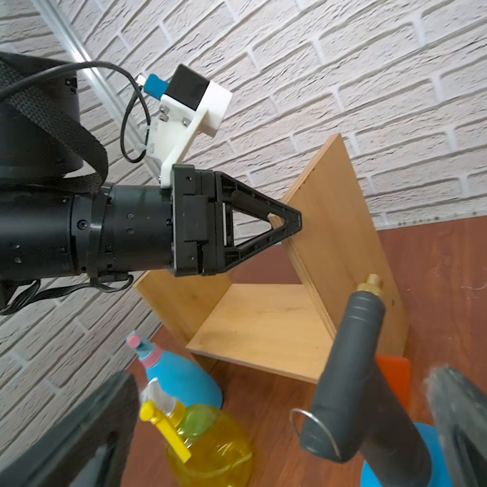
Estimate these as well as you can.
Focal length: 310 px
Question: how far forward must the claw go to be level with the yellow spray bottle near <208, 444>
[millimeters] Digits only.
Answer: 159

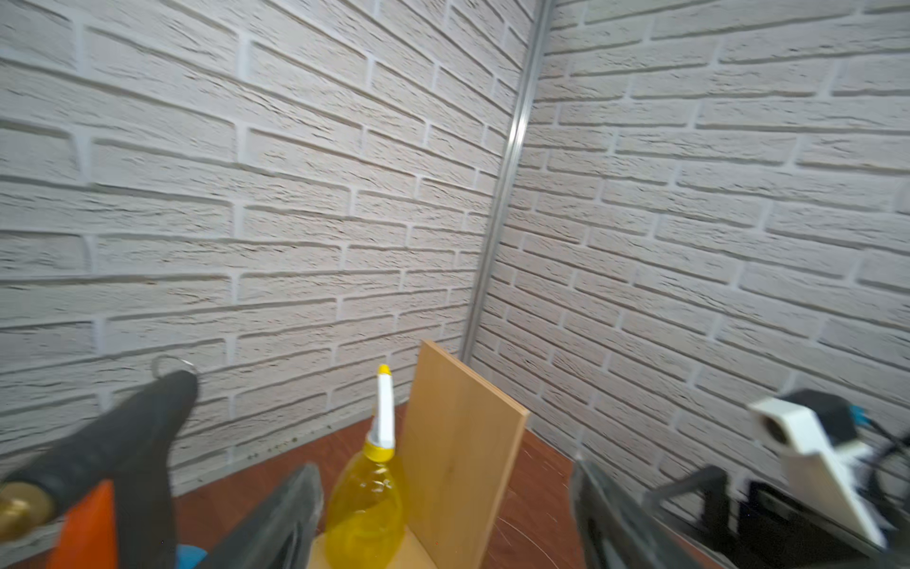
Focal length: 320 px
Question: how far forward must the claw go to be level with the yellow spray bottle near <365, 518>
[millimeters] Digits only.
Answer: 134

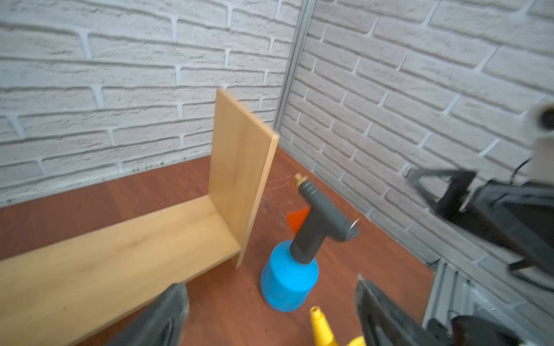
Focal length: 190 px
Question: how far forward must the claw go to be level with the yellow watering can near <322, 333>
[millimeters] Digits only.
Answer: 96

